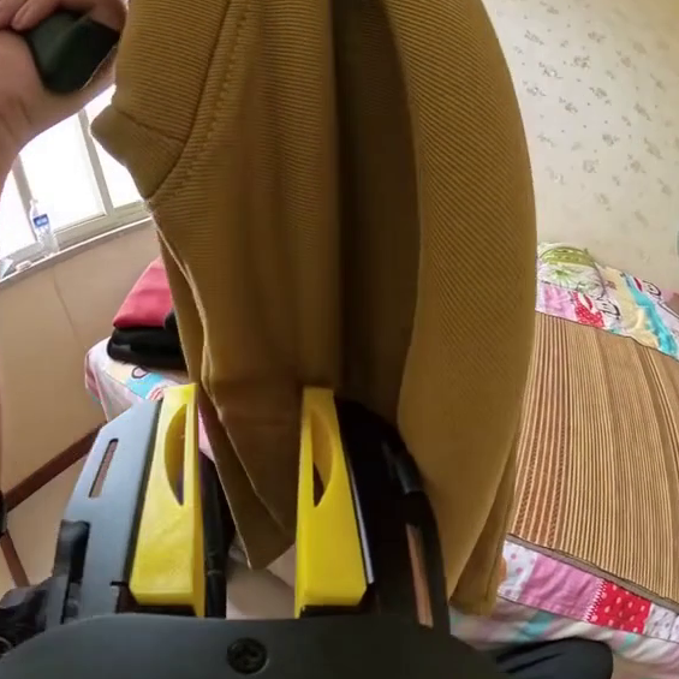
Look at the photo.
Could you tell me how far apart point <36, 291> and point <143, 302> really are? [cm]
Answer:
80 centimetres
camera to point <89, 158> distance pls
[cm]
Answer:
The camera is 125 centimetres from point <89, 158>.
Between point <114, 246> and point <89, 158>, how far is it? [cm]
Answer:
Roughly 54 centimetres in a straight line.
Can you estimate how far point <6, 215> is from point <72, 171>? [cm]
Answer:
Roughly 40 centimetres in a straight line.
distance camera point <36, 291>
[cm]
Answer:
Point <36, 291> sits about 102 centimetres away.
From this vantage point, how far off is point <72, 171>? [cm]
Answer:
Approximately 120 centimetres.
What's the distance from my viewpoint to point <6, 215>? [cm]
Answer:
95 centimetres from the camera.
